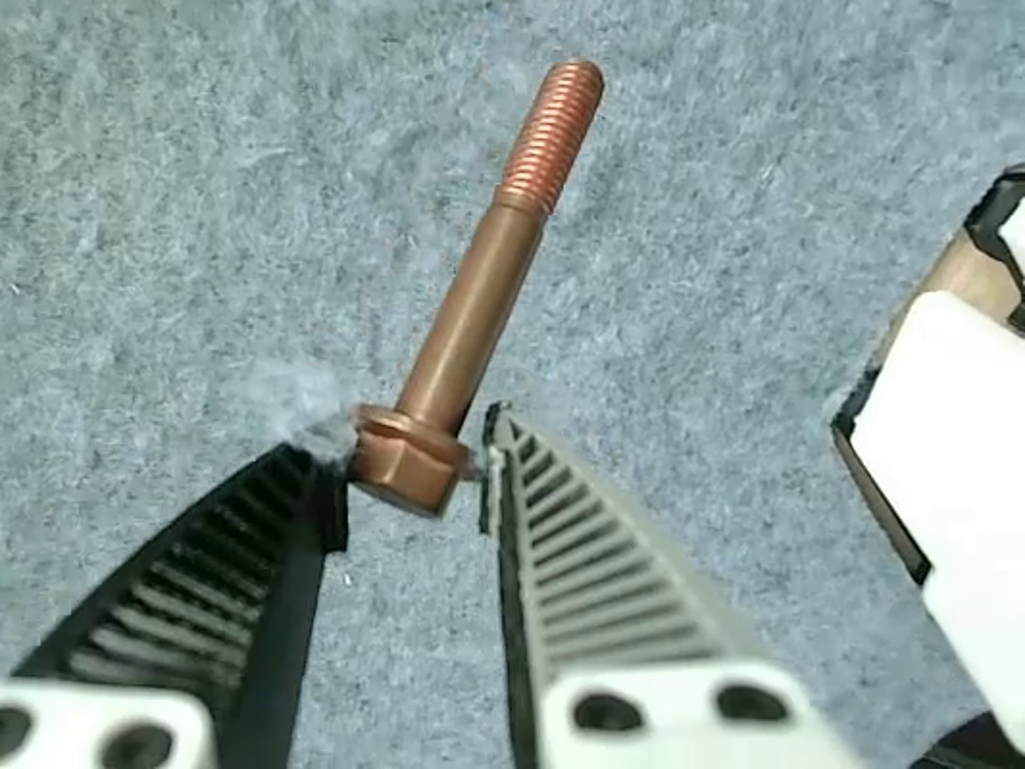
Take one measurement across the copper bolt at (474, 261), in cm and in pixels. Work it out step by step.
Actual size ≈ 6.3 cm
Opposite edges: (389, 499), (534, 98)
Apparent size = √((534 - 389)² + (499 - 98)²) = 426 px
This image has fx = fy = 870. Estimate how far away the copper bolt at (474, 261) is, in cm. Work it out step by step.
Depth = focal length · actual size / apparent size = 870 · 6.3 / 426 = 12.9 cm
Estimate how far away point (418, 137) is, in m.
0.201
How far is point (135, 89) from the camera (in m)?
0.203
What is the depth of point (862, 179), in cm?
19.6
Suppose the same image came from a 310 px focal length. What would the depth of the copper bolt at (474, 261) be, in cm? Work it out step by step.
Depth = focal length · actual size / apparent size = 310 · 6.3 / 426 = 4.6 cm
